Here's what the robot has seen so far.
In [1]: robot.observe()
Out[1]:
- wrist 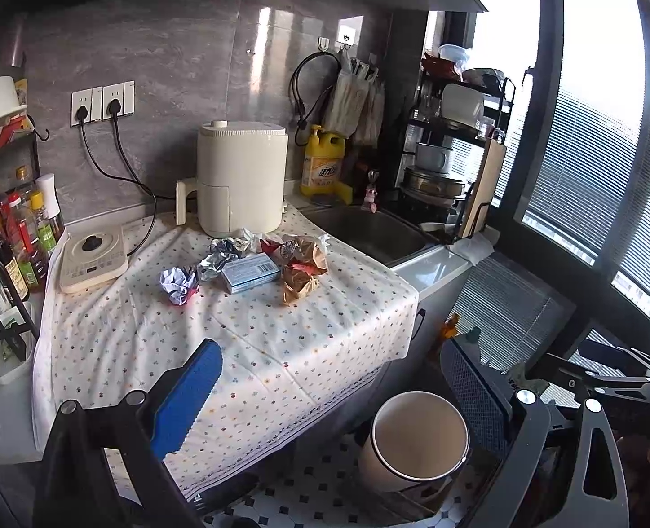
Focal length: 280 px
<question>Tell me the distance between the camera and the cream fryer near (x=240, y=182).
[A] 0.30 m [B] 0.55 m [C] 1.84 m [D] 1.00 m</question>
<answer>[B] 0.55 m</answer>
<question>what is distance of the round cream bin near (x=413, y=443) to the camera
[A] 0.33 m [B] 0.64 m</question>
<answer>[B] 0.64 m</answer>
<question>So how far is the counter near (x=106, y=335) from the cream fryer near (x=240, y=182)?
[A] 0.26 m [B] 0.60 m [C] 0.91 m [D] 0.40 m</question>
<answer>[D] 0.40 m</answer>
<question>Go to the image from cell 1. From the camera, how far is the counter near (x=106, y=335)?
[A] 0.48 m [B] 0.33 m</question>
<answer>[B] 0.33 m</answer>
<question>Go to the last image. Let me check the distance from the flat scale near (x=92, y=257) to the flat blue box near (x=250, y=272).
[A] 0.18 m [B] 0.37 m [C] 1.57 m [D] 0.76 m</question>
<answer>[B] 0.37 m</answer>
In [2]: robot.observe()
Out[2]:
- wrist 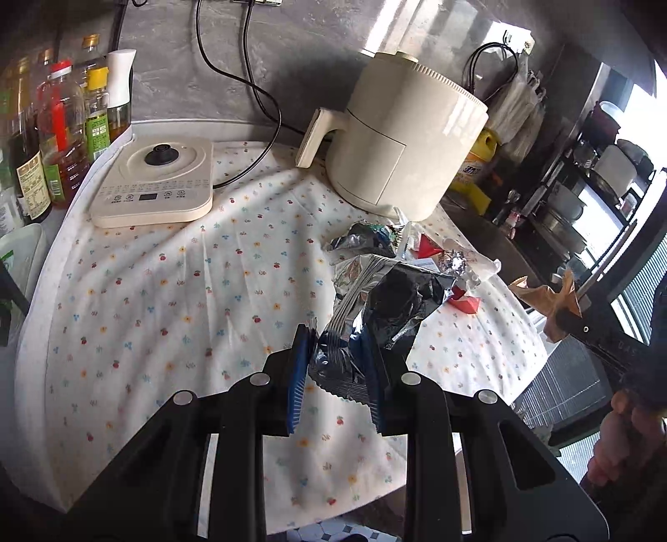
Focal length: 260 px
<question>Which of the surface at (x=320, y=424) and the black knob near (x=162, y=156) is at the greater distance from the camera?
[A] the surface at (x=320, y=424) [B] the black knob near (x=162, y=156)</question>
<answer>[B] the black knob near (x=162, y=156)</answer>
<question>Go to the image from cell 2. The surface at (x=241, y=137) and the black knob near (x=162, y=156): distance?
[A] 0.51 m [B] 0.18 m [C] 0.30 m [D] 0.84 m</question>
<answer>[B] 0.18 m</answer>
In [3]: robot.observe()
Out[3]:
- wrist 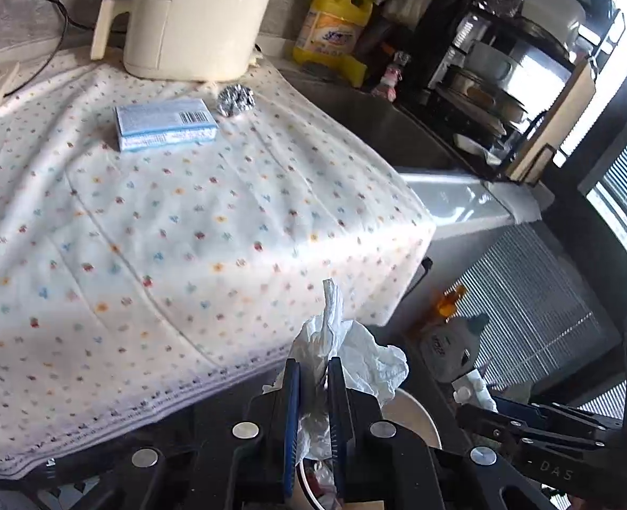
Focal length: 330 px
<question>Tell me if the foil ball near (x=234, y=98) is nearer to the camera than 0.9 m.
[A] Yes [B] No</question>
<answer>[A] Yes</answer>
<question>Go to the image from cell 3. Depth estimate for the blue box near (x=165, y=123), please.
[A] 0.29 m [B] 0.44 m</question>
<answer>[A] 0.29 m</answer>
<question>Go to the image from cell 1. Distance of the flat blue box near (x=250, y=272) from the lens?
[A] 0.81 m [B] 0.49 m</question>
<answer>[B] 0.49 m</answer>
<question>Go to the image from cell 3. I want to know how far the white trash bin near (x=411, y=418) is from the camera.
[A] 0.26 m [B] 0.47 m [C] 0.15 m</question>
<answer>[B] 0.47 m</answer>
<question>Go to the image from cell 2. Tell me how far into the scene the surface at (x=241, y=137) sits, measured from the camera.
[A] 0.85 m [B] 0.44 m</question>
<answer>[B] 0.44 m</answer>
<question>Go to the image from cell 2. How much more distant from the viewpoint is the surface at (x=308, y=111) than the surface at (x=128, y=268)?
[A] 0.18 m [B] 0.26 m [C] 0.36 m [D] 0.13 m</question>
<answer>[B] 0.26 m</answer>
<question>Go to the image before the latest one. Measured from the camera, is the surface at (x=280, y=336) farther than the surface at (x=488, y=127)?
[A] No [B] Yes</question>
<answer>[A] No</answer>
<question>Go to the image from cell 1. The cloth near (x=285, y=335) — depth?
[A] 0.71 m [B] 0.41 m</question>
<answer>[B] 0.41 m</answer>
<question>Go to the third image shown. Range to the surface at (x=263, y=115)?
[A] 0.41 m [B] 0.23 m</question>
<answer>[A] 0.41 m</answer>
